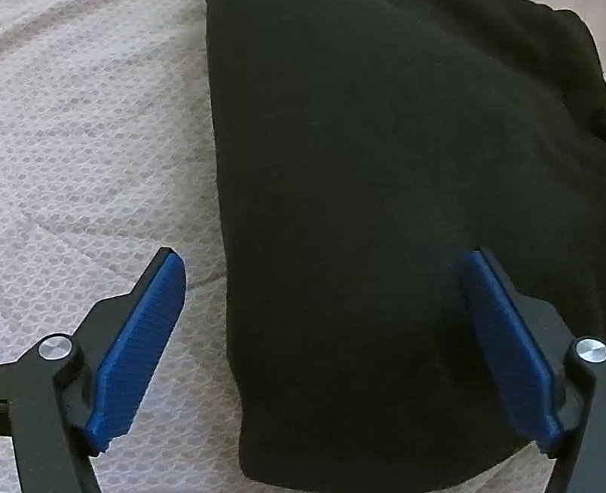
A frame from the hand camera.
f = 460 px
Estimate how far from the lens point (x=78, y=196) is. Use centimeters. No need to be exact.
approximately 16 centimeters
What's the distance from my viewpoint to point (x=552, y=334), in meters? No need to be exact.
approximately 0.08 meters
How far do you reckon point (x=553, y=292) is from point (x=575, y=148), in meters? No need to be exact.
approximately 0.07 meters
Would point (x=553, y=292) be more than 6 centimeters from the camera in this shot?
yes
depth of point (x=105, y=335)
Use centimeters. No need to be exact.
approximately 9 centimeters
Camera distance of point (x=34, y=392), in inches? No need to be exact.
approximately 3 inches
